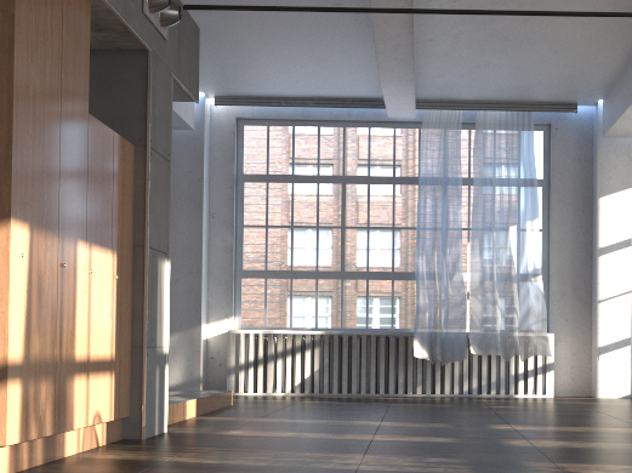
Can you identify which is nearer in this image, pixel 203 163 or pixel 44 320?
pixel 44 320

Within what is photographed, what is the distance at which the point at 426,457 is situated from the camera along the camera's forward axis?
247 inches

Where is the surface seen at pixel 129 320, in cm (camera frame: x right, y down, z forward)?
(-127, 59, 763)

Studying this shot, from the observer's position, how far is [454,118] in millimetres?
14560

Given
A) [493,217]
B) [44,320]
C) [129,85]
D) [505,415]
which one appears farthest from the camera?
[493,217]

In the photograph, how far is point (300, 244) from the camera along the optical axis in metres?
14.8

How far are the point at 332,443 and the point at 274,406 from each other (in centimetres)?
443

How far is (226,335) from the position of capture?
48.4 feet

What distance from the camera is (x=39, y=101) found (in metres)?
5.94

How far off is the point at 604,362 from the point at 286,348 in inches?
166

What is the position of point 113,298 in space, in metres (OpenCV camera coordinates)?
(-1.31, 0.42, 7.25)

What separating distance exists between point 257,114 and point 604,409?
645cm

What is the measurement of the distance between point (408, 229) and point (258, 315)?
2326 millimetres

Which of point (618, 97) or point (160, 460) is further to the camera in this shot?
point (618, 97)

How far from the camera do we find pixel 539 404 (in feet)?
40.0

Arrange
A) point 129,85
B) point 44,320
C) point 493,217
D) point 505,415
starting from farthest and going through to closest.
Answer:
point 493,217
point 505,415
point 129,85
point 44,320

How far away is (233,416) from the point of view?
1003cm

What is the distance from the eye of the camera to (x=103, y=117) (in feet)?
25.8

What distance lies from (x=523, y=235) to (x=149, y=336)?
760 cm

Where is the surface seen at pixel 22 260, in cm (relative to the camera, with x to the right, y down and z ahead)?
(-146, 13, 566)

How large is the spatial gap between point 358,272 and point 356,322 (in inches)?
26.6

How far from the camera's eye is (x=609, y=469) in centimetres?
559
